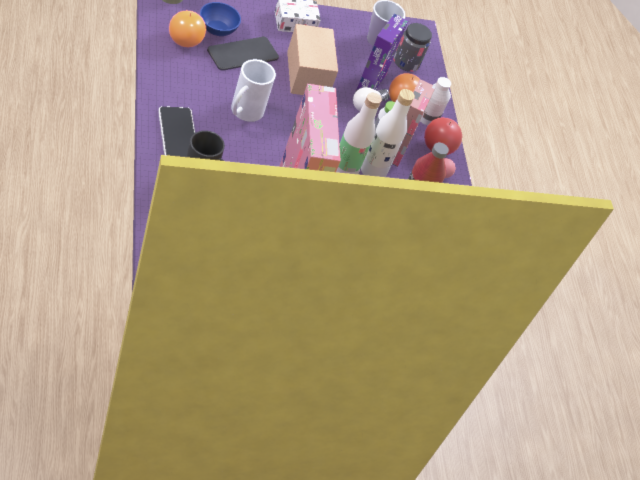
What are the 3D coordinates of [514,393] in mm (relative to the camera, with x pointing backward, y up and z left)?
(-3223, -454, -576)

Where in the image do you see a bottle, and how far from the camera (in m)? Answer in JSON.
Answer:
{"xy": [358, 136], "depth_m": 2.185}

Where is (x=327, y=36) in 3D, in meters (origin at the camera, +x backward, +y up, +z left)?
(-2.436, 0.455, -0.017)

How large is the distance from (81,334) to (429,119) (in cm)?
116.6

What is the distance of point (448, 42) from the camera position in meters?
4.14

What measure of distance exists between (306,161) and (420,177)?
32.1 centimetres

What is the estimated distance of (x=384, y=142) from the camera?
7.335ft

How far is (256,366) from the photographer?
6.953 feet

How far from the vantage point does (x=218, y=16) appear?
2.50 metres

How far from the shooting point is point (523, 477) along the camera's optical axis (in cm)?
305.5

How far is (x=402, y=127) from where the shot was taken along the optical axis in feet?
7.26

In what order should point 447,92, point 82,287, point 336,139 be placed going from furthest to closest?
point 82,287
point 447,92
point 336,139

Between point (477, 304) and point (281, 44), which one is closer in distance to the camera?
point (477, 304)

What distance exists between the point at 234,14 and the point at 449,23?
74.30 inches

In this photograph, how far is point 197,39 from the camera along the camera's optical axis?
2.39 metres

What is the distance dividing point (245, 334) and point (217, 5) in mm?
854

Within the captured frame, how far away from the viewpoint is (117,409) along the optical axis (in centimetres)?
220.6

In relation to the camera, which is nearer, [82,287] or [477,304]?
[477,304]
